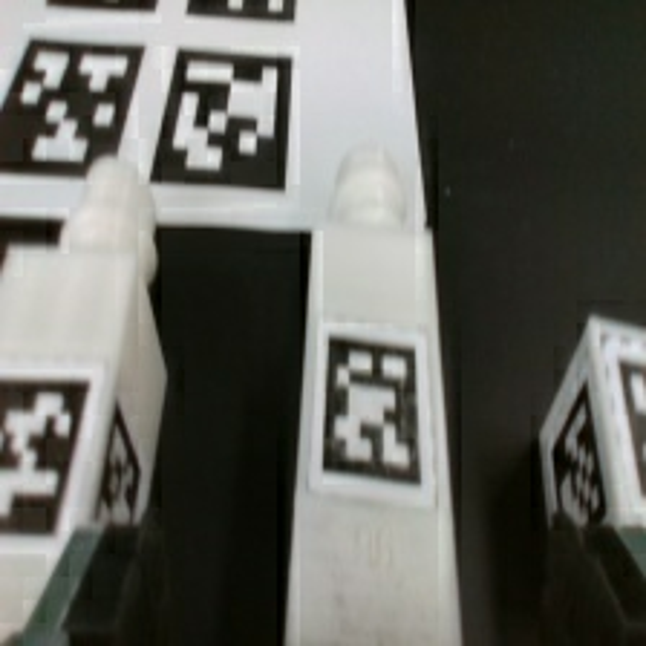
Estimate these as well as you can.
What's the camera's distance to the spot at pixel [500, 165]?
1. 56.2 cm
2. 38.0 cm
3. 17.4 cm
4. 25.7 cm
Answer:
3. 17.4 cm
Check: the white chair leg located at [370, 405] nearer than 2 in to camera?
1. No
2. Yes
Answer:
1. No
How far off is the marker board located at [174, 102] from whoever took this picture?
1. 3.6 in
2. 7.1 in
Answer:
2. 7.1 in
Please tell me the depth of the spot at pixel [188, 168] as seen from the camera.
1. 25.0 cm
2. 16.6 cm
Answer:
2. 16.6 cm
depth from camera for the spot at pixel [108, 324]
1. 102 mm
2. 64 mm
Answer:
1. 102 mm
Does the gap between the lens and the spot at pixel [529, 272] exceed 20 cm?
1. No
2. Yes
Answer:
1. No
